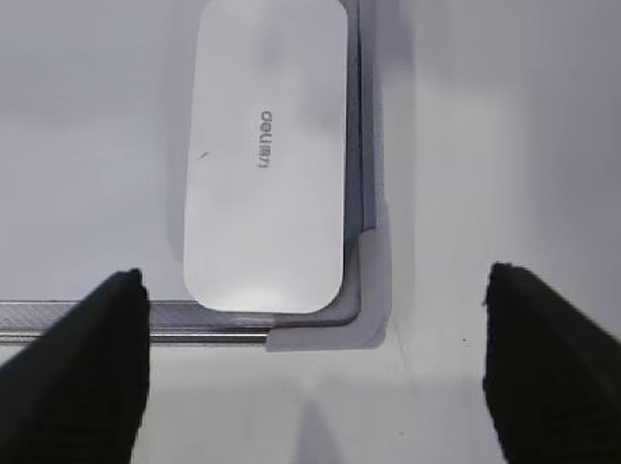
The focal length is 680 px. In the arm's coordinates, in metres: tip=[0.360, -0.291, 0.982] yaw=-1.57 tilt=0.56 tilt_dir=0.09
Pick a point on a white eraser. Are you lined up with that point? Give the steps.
White eraser: at (264, 149)
Going straight down, the gripper lands at: (325, 285)
Offset right in the image ≈ -0.023 m
Offset up in the image ≈ 0.051 m
Image right, in the arm's axes = (cos(yaw), sin(yaw)) = (cos(-1.57), sin(-1.57)) = (0.001, -1.000)
Image up, in the arm's axes = (-sin(yaw), cos(yaw)) = (1.000, 0.001)
Move = offset right · image right + offset up · image up = -0.023 · (0.001, -1.000) + 0.051 · (1.000, 0.001) = (0.051, 0.023) m
Target = tip + move = (0.360, -0.291) + (0.051, 0.023) = (0.411, -0.268) m
Length of the move = √(0.051² + 0.023²) = 0.056 m
Lined up (within 0.02 m)? 0.056 ≥ 0.02, so no
